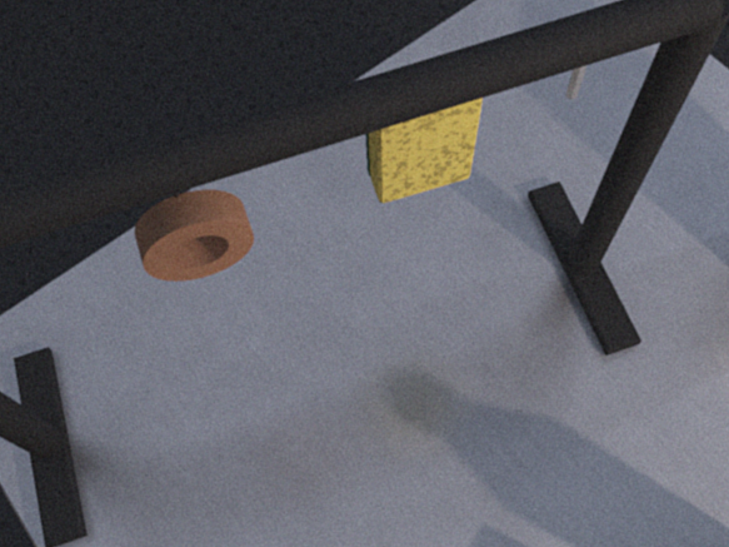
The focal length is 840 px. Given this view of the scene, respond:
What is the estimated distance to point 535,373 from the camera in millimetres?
688

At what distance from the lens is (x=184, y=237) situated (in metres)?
0.422

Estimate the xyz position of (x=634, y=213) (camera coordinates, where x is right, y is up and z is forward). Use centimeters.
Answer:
(23.9, 5.3, 74.4)

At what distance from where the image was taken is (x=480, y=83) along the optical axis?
0.403 metres

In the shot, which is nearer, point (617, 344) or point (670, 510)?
point (670, 510)

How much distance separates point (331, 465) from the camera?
664 millimetres

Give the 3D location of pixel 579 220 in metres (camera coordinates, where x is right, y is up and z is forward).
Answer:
(0.187, 0.046, 0.731)

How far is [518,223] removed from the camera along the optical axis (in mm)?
744

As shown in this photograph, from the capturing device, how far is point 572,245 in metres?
0.720

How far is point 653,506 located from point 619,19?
15.48 inches

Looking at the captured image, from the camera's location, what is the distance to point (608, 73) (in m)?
0.807

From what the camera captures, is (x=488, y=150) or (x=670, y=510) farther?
(x=488, y=150)

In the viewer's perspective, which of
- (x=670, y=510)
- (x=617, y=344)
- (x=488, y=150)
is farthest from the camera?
(x=488, y=150)

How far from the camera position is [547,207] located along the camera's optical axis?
2.416ft

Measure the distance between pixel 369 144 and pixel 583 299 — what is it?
1.015 feet

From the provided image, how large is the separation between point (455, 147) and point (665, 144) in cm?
38.4

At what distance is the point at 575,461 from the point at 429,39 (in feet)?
1.407

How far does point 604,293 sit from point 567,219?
0.243 ft

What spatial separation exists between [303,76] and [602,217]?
1233 millimetres

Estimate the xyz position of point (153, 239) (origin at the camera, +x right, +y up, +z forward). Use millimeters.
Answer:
(-106, 17, 419)

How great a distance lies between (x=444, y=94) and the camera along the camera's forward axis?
0.401 metres

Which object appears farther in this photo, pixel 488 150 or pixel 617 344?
pixel 488 150

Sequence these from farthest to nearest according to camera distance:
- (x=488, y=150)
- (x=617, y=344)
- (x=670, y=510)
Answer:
1. (x=488, y=150)
2. (x=617, y=344)
3. (x=670, y=510)
